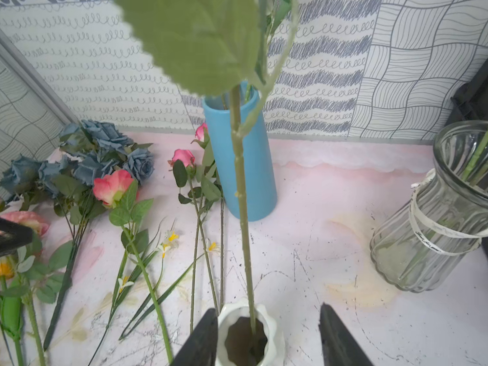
Judging by the photo, is the blue vase more to the left or more to the right than the pink bloom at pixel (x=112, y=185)?
right
To bring the blue vase to the pink rose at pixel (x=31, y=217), is the motion to the right or to the left in the image?
left
On the screen, to get to the pink rose, which vertical direction does the blue vase need to take?
down
Does the width of the pink bloom fall short of 3 centimeters? Return a boolean.
False
